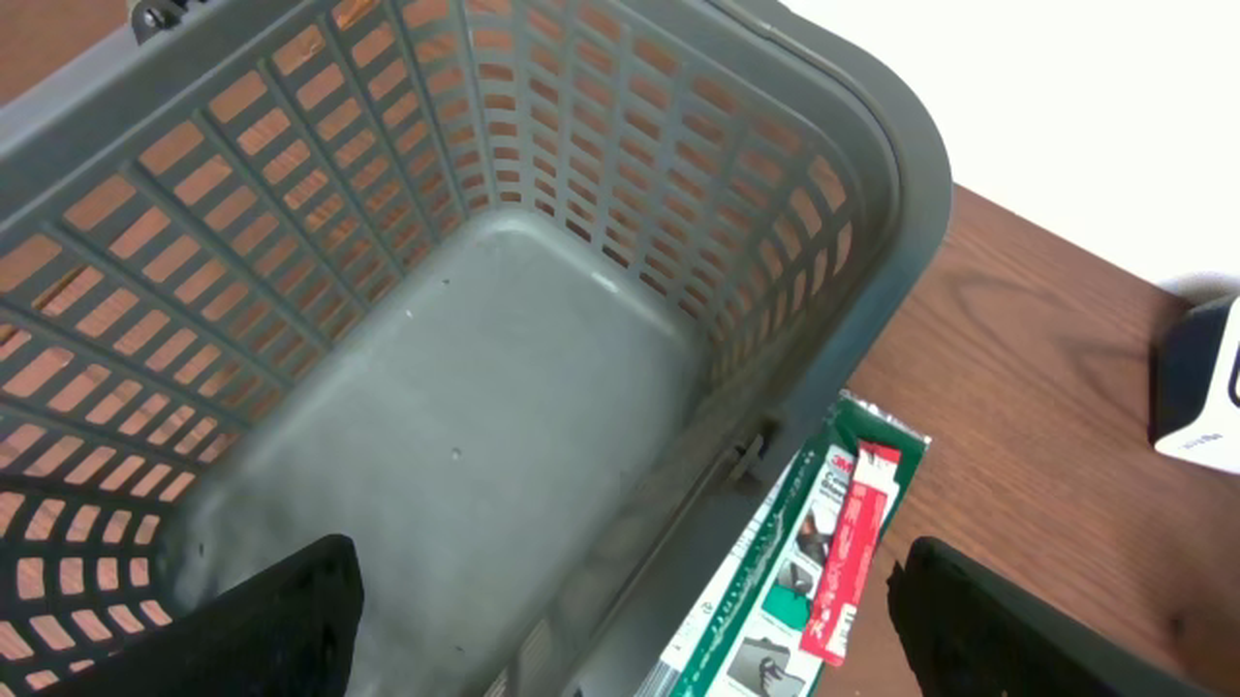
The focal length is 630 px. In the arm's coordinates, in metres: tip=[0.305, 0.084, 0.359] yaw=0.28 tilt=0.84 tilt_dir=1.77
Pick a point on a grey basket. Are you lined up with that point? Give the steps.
Grey basket: pixel (493, 248)
Going straight down, the gripper lands at: (577, 592)
Error right in the picture ≈ -0.075 m
Error up in the picture ≈ 0.252 m
Picture right, in the arm's axes = (cos(yaw), sin(yaw)) = (cos(0.28), sin(0.28)) = (0.961, 0.276)
Picture up, in the arm's axes = (-sin(yaw), cos(yaw)) = (-0.276, 0.961)
Move = error right × picture right + error up × picture up = -0.075 × (0.961, 0.276) + 0.252 × (-0.276, 0.961) = (-0.142, 0.221) m
Target = tip + move = (0.305, 0.084) + (-0.142, 0.221) = (0.163, 0.305) m
Length of the move = √((-0.142)² + 0.221²) = 0.263 m
Lined up (within 0.02 m)? 0.263 ≥ 0.02, so no
